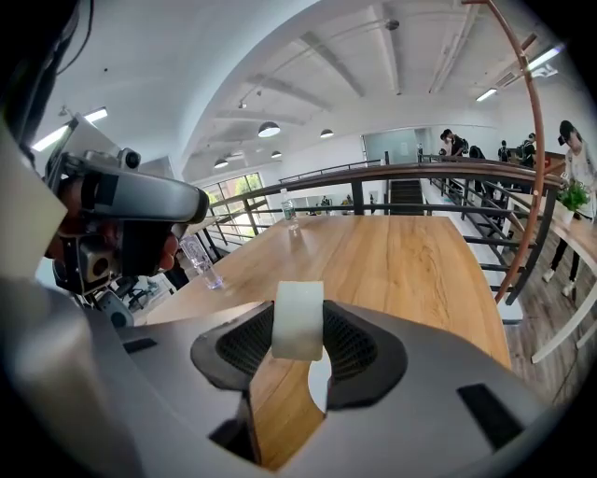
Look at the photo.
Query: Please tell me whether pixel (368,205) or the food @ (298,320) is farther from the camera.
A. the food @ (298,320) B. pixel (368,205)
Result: B. pixel (368,205)
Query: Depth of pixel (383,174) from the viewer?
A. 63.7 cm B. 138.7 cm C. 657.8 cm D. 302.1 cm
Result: A. 63.7 cm
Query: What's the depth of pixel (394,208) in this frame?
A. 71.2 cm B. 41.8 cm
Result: A. 71.2 cm
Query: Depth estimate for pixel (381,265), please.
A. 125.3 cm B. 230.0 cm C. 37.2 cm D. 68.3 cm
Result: C. 37.2 cm
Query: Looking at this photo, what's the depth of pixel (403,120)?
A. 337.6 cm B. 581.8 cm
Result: A. 337.6 cm
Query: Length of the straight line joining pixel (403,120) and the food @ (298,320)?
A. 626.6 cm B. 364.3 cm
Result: A. 626.6 cm
